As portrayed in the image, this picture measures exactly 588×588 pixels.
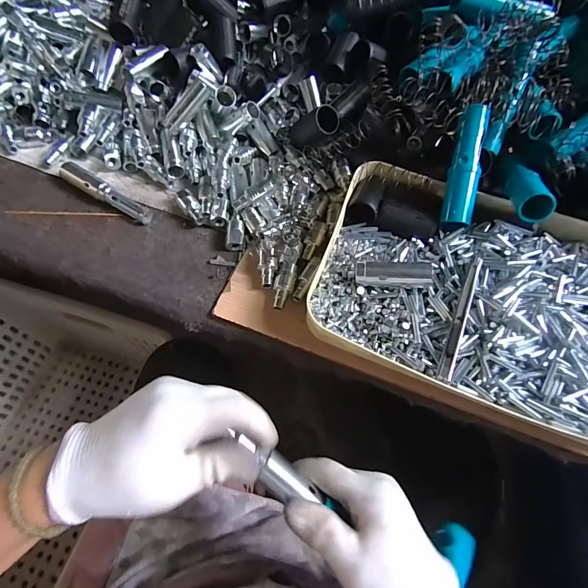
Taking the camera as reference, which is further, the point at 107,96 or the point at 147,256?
the point at 107,96

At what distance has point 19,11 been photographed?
46.6 cm

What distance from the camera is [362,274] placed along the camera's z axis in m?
0.333

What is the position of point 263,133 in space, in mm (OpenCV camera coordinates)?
(-40, -213, 469)

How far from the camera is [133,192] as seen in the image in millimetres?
443

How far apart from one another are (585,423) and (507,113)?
0.319 metres

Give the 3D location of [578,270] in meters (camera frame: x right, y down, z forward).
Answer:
(0.273, -0.023, 0.340)

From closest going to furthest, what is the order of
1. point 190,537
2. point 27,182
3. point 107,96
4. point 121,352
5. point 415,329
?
1. point 415,329
2. point 190,537
3. point 27,182
4. point 107,96
5. point 121,352

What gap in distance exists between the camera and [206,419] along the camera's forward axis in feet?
0.721

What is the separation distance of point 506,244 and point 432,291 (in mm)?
93

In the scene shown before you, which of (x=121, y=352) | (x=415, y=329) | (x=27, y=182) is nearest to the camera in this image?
(x=415, y=329)

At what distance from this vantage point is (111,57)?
0.493 meters

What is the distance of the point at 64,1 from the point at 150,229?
378mm

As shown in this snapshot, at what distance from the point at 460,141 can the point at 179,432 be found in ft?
1.219

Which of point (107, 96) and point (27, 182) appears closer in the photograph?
point (27, 182)

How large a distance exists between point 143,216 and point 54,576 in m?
0.419

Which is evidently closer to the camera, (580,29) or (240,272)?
(240,272)

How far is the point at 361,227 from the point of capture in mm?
392

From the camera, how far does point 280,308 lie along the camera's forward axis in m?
0.360

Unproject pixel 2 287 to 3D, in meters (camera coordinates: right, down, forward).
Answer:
(-0.592, -0.014, 0.721)

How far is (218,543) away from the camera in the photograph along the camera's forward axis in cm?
39.6

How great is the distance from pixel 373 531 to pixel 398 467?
1.656 feet

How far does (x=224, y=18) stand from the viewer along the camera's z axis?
18.92 inches
